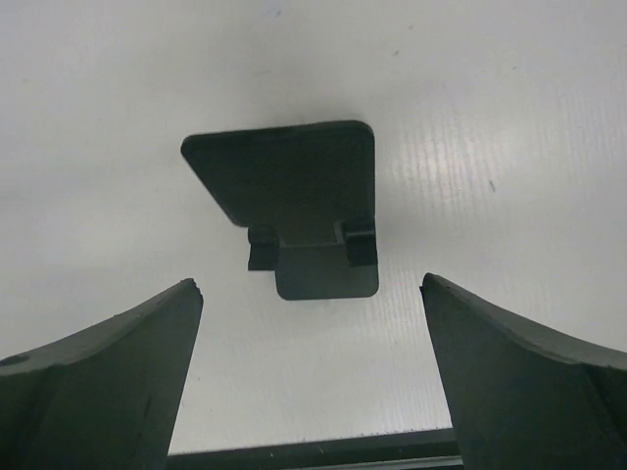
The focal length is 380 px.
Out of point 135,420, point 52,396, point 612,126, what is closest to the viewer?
point 52,396

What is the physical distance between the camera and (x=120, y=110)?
0.859ft

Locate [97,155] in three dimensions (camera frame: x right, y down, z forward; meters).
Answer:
(-0.155, -0.061, 0.270)

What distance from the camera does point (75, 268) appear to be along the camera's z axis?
0.290 meters

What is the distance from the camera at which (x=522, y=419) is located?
0.079 meters

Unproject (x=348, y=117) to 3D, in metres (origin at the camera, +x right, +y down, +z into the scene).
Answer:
(0.021, -0.078, 0.243)

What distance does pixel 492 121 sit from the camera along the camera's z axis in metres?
0.232

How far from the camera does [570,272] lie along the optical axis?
243mm

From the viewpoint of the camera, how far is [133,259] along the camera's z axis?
0.282 meters

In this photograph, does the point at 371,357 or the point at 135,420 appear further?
the point at 371,357

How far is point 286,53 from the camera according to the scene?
0.791 feet

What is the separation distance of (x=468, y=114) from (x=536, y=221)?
80mm

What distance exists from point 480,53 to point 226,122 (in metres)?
0.164

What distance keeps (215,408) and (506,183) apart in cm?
26.6

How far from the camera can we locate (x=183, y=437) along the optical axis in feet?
1.007

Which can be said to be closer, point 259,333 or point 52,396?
point 52,396

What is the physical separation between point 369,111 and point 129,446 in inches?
8.43

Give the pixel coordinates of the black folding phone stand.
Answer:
[294, 211]
